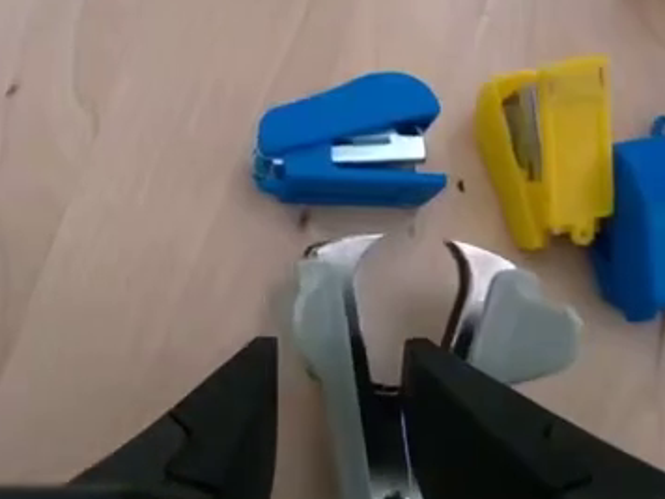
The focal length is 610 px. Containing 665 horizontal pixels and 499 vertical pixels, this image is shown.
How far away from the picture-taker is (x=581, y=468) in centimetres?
6.3

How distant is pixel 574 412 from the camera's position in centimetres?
13.2

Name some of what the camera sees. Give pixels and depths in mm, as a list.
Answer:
- silvery-grey claw-shaped staple remover (342, 393): 113 mm

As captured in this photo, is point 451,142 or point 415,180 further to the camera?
point 451,142

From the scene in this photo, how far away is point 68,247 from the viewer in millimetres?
119

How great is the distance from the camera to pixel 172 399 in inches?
4.52

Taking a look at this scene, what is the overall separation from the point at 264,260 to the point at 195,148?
0.095ft

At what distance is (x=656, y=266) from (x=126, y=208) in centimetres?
10.9

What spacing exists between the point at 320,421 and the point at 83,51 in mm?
94

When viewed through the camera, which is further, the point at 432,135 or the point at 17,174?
the point at 432,135

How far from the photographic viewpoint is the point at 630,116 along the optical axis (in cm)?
15.6

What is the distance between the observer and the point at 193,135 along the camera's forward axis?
0.429 ft

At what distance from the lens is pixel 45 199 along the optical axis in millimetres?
120

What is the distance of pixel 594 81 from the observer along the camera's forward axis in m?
0.12

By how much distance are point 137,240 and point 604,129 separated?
9.7 cm

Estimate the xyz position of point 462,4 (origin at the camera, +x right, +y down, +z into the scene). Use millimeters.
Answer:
(32, -61, 155)

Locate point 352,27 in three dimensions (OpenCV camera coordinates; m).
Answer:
(0.004, -0.053, 0.147)
